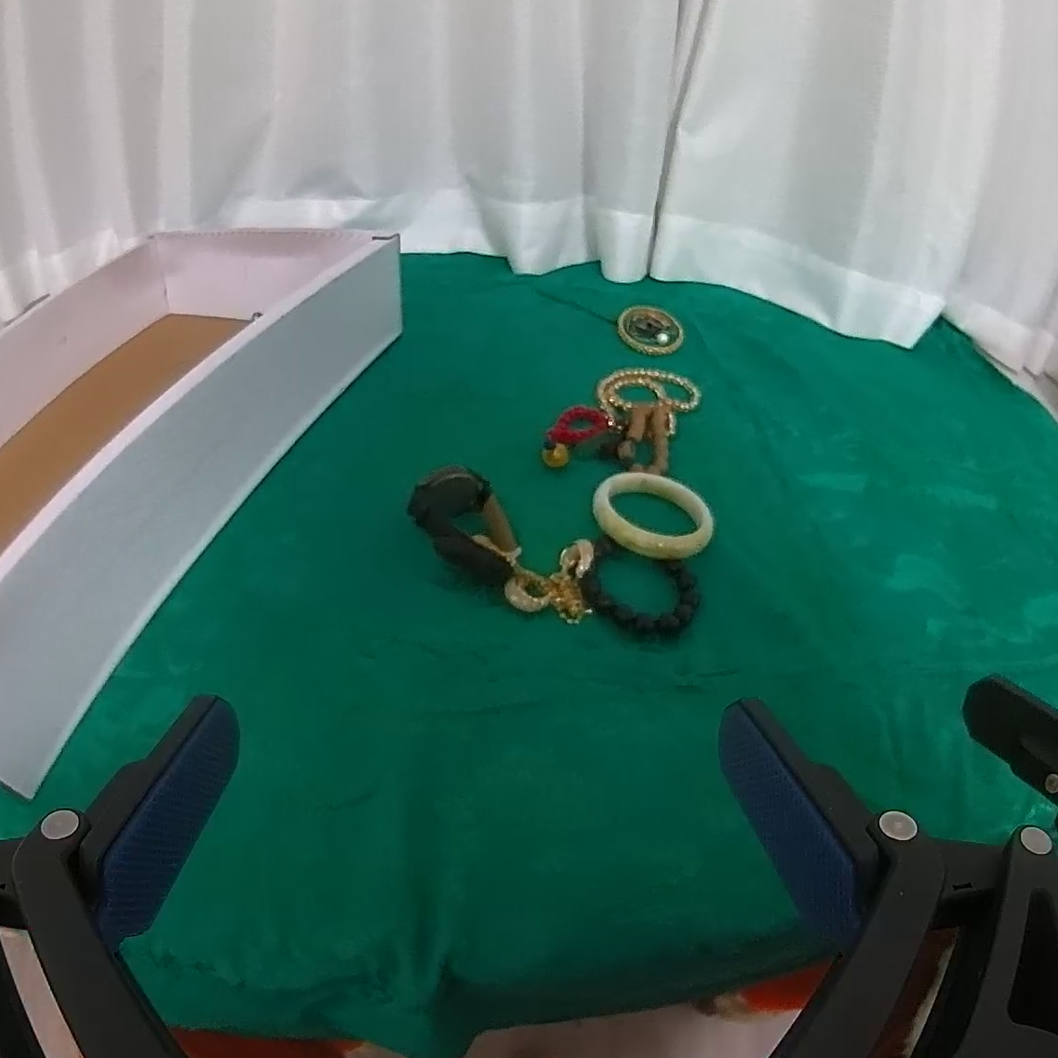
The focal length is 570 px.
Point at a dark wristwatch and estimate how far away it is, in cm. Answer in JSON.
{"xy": [446, 495], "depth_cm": 33.1}
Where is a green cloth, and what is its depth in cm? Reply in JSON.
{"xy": [477, 814], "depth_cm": 22.3}
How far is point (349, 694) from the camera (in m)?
0.262
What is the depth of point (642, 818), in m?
0.222
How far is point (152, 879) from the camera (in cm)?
6.5
